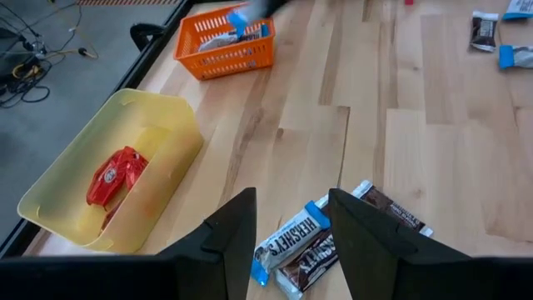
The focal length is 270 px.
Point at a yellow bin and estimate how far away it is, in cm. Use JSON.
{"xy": [145, 121], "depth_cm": 39.2}
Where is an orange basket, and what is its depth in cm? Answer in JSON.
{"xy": [243, 57], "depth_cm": 40.0}
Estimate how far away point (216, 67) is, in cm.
41.3
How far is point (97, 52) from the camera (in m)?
2.309
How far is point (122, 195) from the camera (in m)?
0.341
